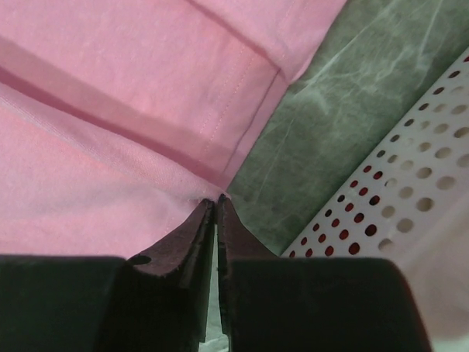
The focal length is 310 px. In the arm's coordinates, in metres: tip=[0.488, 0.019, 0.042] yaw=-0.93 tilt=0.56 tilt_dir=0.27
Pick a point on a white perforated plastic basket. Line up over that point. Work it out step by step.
White perforated plastic basket: at (395, 206)
Spot straight below the gripper: (209, 187)
Gap right in the picture ≈ 0.077 m
Gap up in the picture ≈ 0.004 m
Picture right, in the arm's axes = (cos(yaw), sin(yaw)) = (cos(-0.93), sin(-0.93)) = (0.598, -0.802)
Picture up, in the arm's axes = (-sin(yaw), cos(yaw)) = (0.802, 0.598)
Move = gap right * picture right + gap up * picture up = 0.077 * (0.598, -0.802) + 0.004 * (0.802, 0.598) = (0.049, -0.059) m
Goal = tip + move = (0.488, 0.019) + (0.049, -0.059) = (0.537, -0.040) m
Distance to move = sqrt(0.049^2 + (-0.059)^2) = 0.077 m
Lined up to begin with (within 0.02 m)? 0.077 >= 0.02, so no
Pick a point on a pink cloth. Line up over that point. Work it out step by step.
Pink cloth: at (125, 97)
Spot straight below the gripper: (209, 187)
Gap right in the picture ≈ -0.039 m
Gap up in the picture ≈ 0.049 m
Picture right, in the arm's axes = (cos(yaw), sin(yaw)) = (cos(-0.93), sin(-0.93)) = (0.598, -0.802)
Picture up, in the arm's axes = (-sin(yaw), cos(yaw)) = (0.802, 0.598)
Move = gap right * picture right + gap up * picture up = -0.039 * (0.598, -0.802) + 0.049 * (0.802, 0.598) = (0.016, 0.061) m
Goal = tip + move = (0.488, 0.019) + (0.016, 0.061) = (0.504, 0.080) m
Distance to move = sqrt(0.016^2 + 0.061^2) = 0.063 m
Lined up to begin with (within 0.02 m)? 0.063 >= 0.02, so no
